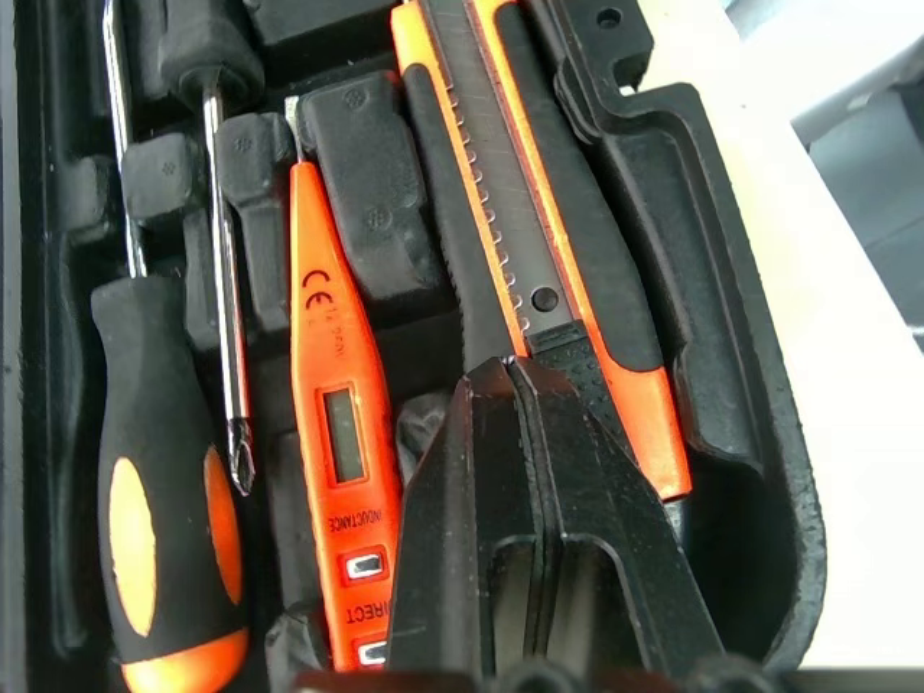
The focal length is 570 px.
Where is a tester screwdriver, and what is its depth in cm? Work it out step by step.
Pixel: (335, 435)
Edge pixels: (297, 419), (389, 407)
Span in pixels = sqrt((389 - 297)**2 + (419 - 407)**2) = 93 px
Actual span ~ 1.7 cm
Distance = focal length * actual span / span in pixels = 570 * 1.7 / 93 = 10.4 cm
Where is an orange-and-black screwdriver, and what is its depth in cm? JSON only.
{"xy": [163, 536], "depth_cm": 10.0}
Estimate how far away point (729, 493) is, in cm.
9.5
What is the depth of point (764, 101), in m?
0.13
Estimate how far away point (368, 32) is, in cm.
13.8
